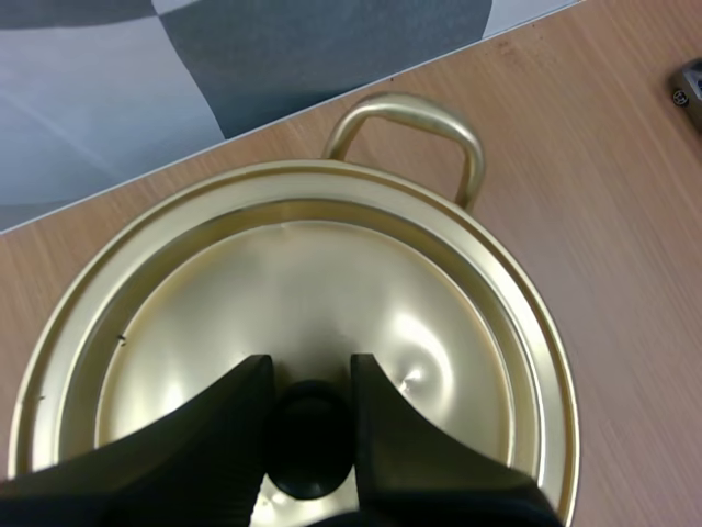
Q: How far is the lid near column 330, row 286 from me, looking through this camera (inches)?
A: 5.7 inches
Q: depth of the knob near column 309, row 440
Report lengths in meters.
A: 0.112 meters
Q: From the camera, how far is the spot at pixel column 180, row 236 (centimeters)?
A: 13.7 centimeters
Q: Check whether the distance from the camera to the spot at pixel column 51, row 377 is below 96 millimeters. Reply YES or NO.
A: NO
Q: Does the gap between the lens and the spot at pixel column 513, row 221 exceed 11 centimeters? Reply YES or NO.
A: YES
